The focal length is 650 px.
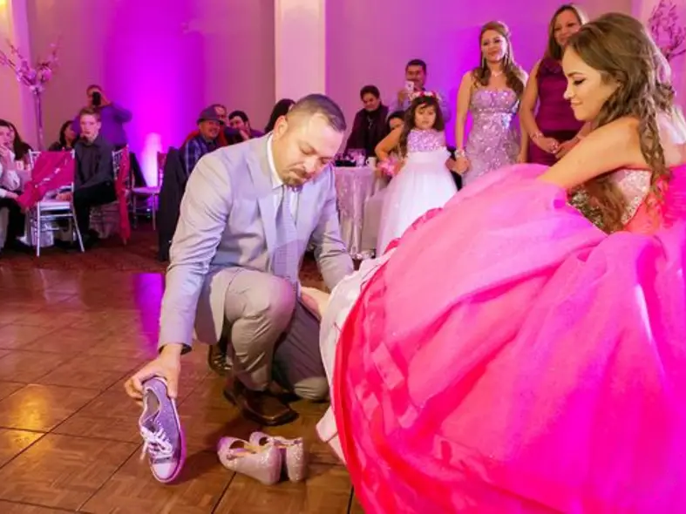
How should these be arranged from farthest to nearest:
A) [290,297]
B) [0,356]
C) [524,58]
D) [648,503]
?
[524,58], [0,356], [290,297], [648,503]

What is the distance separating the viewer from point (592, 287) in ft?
3.53

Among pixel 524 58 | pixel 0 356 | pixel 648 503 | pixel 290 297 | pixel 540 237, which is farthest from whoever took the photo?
pixel 524 58

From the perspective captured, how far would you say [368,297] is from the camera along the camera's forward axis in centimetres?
132

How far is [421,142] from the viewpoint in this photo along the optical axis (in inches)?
170

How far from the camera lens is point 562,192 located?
1309 mm

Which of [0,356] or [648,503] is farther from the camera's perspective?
[0,356]

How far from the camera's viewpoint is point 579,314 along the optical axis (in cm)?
106

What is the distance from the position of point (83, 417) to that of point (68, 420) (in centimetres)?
4

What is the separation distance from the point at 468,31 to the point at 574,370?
672cm

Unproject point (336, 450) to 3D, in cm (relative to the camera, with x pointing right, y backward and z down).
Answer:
(-1, -148, 44)

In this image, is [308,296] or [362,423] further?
[308,296]

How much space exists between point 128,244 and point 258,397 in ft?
13.2

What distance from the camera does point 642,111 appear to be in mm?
1369

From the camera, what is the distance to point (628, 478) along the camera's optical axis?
99 centimetres

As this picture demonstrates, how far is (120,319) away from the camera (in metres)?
3.25

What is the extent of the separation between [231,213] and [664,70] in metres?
1.15

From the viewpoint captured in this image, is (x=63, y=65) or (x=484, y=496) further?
(x=63, y=65)

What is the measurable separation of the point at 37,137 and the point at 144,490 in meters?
7.22

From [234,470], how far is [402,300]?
32.8 inches

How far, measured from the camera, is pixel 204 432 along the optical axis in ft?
6.53

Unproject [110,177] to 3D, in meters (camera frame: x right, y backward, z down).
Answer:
(-2.03, -5.69, -0.69)

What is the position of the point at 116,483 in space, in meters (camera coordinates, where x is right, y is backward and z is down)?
(-0.58, -1.68, 0.58)
